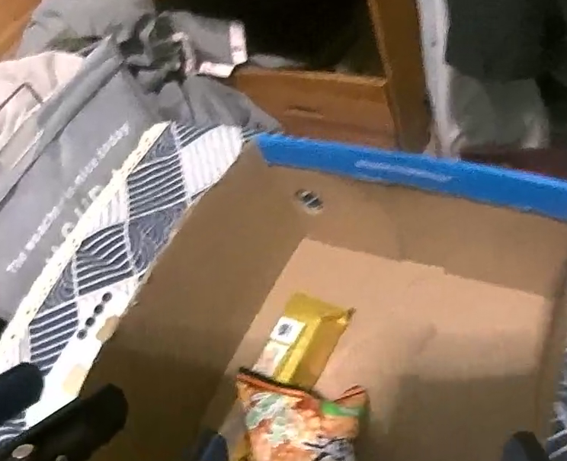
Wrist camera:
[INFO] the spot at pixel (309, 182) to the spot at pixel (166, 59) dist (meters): 0.66
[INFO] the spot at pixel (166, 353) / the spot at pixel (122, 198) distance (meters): 0.28
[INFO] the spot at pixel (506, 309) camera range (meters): 0.29
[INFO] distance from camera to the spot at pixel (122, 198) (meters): 0.52
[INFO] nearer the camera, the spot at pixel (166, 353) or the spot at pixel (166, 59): spot at pixel (166, 353)
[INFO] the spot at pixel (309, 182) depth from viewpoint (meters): 0.33
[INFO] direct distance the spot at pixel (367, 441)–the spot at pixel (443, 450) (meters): 0.05
